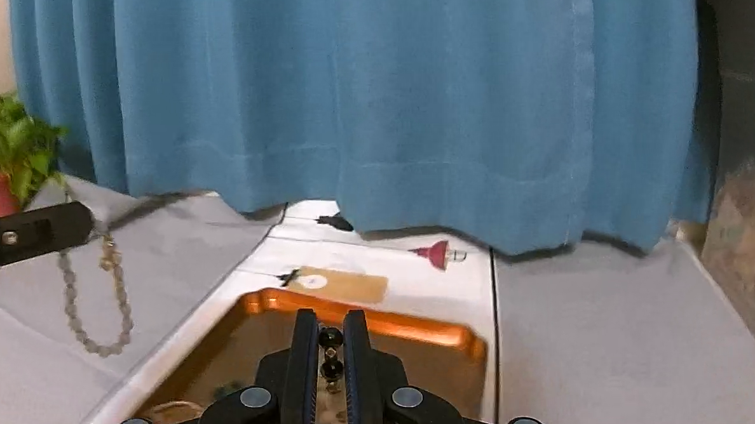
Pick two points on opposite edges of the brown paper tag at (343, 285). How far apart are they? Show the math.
True span ≈ 11.1 cm
Endpoints: (293, 279), (386, 291)
Span in pixels = √((386 - 293)² + (291 - 279)²) = 94 px
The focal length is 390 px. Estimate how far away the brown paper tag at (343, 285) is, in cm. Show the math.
Distance = focal length · true span / span in pixels = 390 · 11.1 / 94 = 46.1 cm
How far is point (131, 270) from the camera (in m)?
0.497
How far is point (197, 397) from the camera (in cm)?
29.5
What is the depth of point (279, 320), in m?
0.396
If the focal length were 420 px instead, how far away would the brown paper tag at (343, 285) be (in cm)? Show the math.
Distance = focal length · true span / span in pixels = 420 · 11.1 / 94 = 49.6 cm
